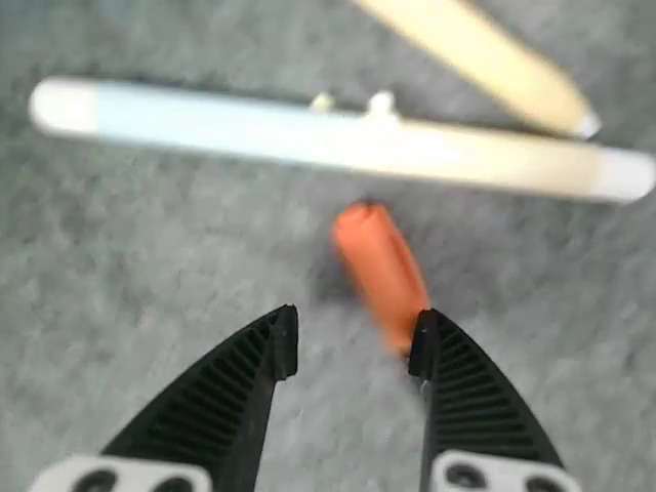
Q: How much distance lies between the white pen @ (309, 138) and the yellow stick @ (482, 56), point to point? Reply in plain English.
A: The white pen @ (309, 138) and the yellow stick @ (482, 56) sit about 44 millimetres from each other.
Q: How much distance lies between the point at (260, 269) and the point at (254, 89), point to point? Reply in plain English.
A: The point at (260, 269) and the point at (254, 89) sit about 47 millimetres from each other.
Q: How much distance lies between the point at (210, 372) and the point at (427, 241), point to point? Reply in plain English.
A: The point at (210, 372) and the point at (427, 241) sit about 64 millimetres from each other.
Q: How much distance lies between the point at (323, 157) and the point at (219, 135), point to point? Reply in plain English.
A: The point at (323, 157) and the point at (219, 135) sit about 25 millimetres from each other.
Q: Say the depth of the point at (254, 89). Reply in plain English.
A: The point at (254, 89) appears at a camera distance of 112 millimetres.
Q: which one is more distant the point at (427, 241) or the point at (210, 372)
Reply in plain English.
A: From the camera's viewpoint, the farther of the point at (427, 241) and the point at (210, 372) is the point at (427, 241).
